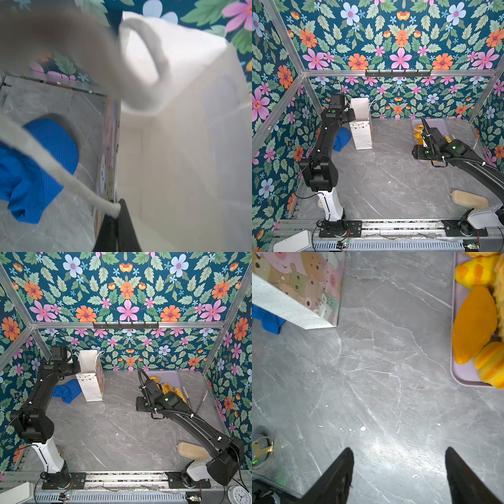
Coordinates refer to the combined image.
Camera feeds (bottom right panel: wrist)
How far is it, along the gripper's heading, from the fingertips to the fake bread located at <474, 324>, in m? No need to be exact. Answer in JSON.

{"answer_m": 0.19}

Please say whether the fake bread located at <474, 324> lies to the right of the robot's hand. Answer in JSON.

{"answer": true}

